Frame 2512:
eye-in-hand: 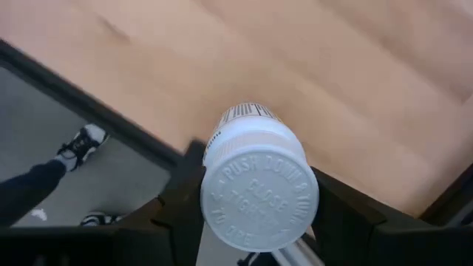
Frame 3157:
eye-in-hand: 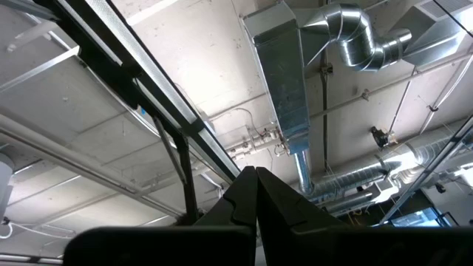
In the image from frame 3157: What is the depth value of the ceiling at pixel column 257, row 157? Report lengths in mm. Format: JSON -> {"answer_mm": 3458}
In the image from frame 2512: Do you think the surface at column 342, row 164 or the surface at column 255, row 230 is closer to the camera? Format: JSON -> {"answer": "surface at column 255, row 230"}
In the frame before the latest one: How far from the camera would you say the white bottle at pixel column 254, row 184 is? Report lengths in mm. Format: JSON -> {"answer_mm": 84}
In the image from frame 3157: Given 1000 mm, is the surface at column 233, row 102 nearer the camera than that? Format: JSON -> {"answer": false}
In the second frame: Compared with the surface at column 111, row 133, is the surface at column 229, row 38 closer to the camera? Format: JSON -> {"answer": true}
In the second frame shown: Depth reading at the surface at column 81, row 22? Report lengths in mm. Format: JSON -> {"answer_mm": 560}
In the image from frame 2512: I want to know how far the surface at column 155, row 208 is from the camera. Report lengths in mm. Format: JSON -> {"answer_mm": 68}
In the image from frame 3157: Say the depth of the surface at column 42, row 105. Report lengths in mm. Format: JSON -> {"answer_mm": 2095}
